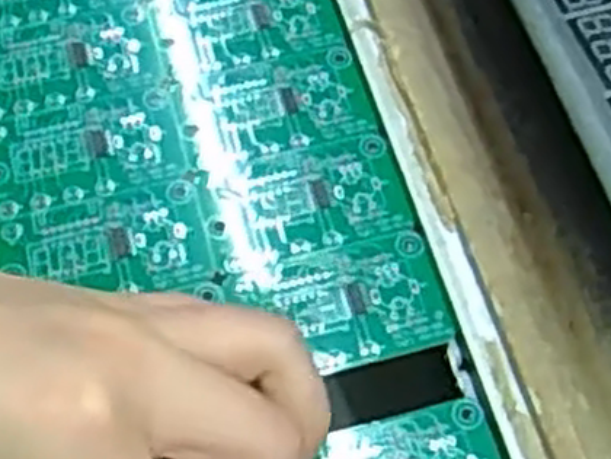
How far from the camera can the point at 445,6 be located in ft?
1.17

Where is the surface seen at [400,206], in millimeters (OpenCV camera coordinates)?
(29, -7, 330)

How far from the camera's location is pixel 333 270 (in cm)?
32.0

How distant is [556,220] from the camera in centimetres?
31.3

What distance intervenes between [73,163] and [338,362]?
0.349 feet

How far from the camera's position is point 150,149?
0.34 m

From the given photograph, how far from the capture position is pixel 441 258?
1.043 ft

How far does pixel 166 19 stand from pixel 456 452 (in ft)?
0.57

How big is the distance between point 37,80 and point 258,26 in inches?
3.01

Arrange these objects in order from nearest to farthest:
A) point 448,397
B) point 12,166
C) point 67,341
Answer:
1. point 67,341
2. point 448,397
3. point 12,166

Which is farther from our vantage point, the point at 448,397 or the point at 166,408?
the point at 448,397

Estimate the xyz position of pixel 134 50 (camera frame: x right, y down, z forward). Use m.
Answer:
(-0.058, -0.061, 0.360)

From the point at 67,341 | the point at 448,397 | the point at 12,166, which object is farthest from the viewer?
the point at 12,166

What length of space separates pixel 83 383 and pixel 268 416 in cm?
4.6

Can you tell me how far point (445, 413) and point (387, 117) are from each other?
3.83 inches

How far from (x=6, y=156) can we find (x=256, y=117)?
0.264 ft

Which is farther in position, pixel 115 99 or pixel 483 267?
pixel 115 99

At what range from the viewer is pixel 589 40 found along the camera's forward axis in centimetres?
24.9

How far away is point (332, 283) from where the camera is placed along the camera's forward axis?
318 millimetres

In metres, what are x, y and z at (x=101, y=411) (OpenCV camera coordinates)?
(-0.043, 0.038, 0.230)

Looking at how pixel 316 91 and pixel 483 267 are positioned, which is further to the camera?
pixel 316 91

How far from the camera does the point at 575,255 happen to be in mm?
308

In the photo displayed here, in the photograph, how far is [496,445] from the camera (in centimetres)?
29.6
